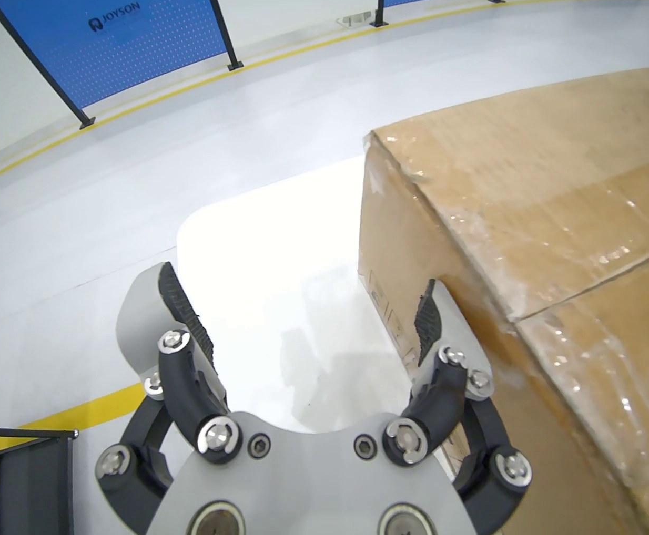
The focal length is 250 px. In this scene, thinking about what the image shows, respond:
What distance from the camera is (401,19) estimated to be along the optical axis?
7.646ft

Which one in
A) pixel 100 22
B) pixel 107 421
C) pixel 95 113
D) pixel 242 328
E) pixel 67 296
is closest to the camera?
pixel 242 328

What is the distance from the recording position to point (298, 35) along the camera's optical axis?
2175 millimetres

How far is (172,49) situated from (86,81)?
0.737m

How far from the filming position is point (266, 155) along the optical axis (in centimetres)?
145.0

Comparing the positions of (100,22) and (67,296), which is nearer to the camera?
(67,296)

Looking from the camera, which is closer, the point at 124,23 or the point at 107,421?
the point at 107,421

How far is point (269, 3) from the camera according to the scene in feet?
6.281

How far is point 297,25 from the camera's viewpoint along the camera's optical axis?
6.939 feet

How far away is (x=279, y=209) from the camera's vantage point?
1.122 ft

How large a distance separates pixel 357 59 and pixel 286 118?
94.2 centimetres

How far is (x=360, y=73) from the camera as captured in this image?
6.152 ft

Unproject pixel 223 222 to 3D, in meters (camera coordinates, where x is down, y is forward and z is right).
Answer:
(-0.062, 0.337, -0.139)

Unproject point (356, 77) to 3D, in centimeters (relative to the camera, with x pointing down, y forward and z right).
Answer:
(-141.3, 185.1, 24.2)

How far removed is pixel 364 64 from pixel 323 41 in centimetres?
65.7

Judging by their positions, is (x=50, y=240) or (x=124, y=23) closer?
(x=50, y=240)

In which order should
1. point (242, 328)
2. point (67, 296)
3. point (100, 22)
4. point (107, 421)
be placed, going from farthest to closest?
point (100, 22)
point (67, 296)
point (107, 421)
point (242, 328)

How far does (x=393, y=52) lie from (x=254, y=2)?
1.190m

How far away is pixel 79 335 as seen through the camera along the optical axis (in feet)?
3.178

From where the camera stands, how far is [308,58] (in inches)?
82.33

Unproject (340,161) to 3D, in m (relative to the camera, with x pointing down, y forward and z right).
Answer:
(-0.578, 1.372, 0.084)

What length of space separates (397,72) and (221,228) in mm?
2157

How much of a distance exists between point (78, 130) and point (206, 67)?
4.020 ft
